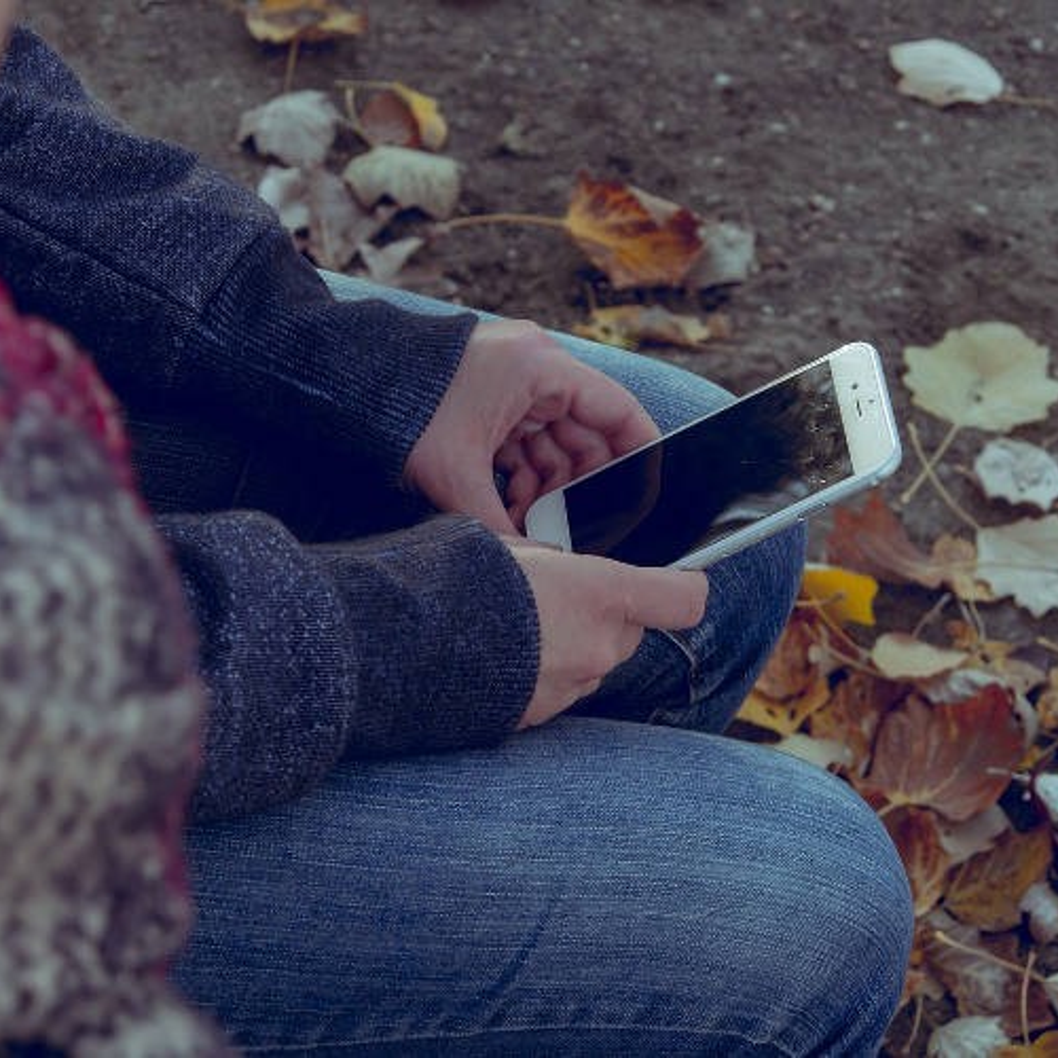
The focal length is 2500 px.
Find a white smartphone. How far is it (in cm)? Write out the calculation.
Location: (735, 470)
Endpoints: (532, 538), (891, 407)
Size in the image = √((891 − 532)² + (538 − 407)²) = 382 px
Actual size ≈ 13.7 cm
Distance from the camera = focal length × actual size ÷ size in the image = 2500 × 13.7 ÷ 382 = 89.7 cm
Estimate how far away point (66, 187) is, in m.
0.839
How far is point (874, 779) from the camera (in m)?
1.048
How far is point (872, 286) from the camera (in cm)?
126.5
